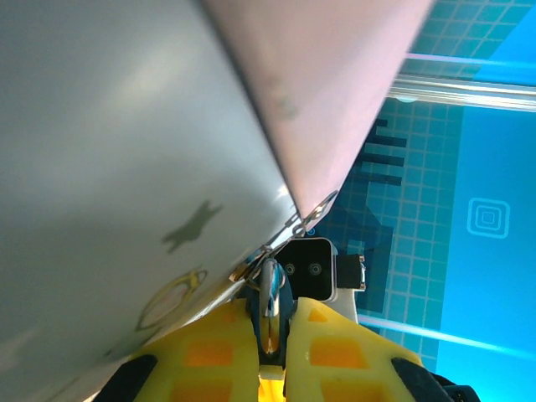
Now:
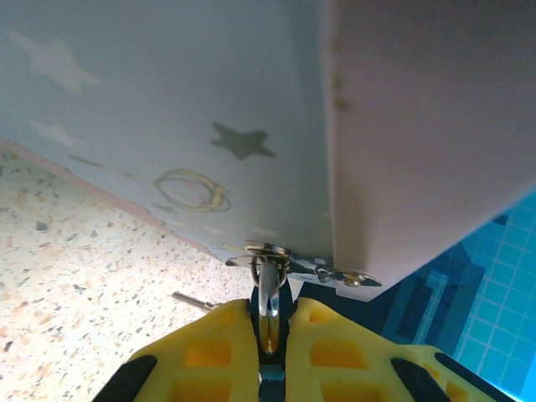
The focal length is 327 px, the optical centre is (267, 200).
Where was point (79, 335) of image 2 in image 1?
out of view
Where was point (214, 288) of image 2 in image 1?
hidden
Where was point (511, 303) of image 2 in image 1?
[418, 252]
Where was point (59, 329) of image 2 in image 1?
out of view
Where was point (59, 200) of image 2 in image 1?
out of view
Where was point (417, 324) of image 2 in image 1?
hidden
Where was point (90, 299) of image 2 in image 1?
out of view
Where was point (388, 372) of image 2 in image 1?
on the gripper
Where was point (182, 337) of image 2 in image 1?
on the gripper
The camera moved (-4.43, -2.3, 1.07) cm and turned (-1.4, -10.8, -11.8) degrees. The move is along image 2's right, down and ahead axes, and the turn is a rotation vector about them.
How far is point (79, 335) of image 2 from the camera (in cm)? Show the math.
Match in image 1: out of view, so can't triangulate
Estimated depth ≈ 13.3 cm
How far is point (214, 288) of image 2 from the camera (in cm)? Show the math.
Match in image 1: hidden, so can't triangulate
Estimated depth ≈ 24.6 cm
